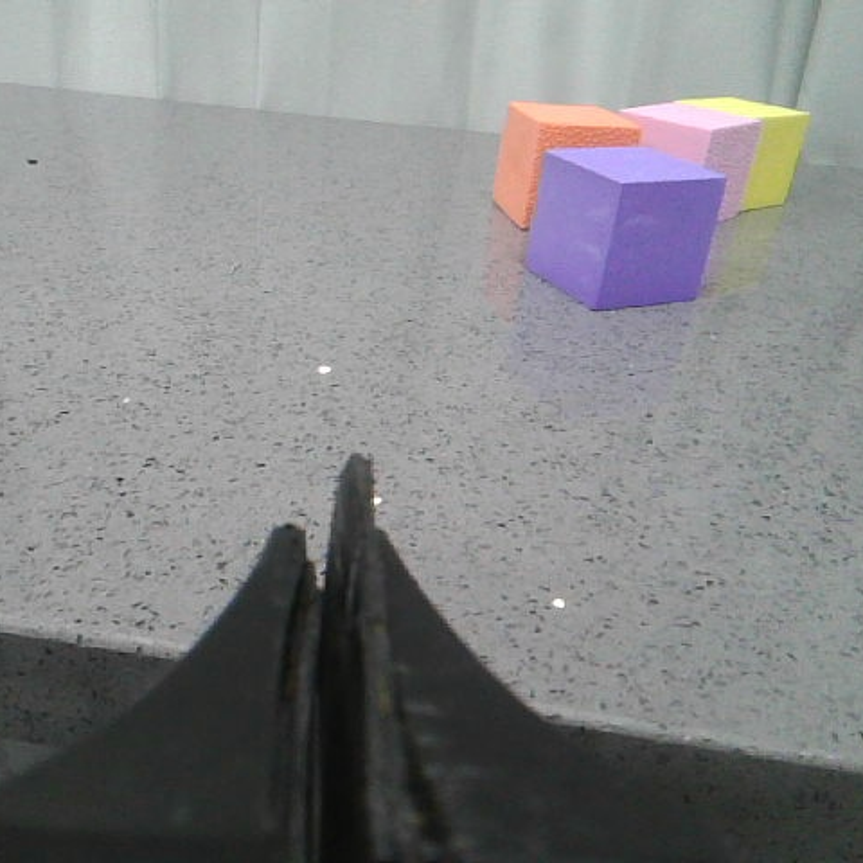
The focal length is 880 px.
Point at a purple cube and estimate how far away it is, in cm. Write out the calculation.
Pixel: (626, 214)
Edges: (536, 211), (709, 246)
Span in the image = sqrt((709 - 536)^2 + (246 - 211)^2) = 177 px
Actual span: about 8.0 cm
Distance = focal length * actual span / span in the image = 880 * 8.0 / 177 = 39.8 cm
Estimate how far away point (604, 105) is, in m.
0.73
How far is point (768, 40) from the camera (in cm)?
69.4
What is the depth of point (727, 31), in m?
0.69
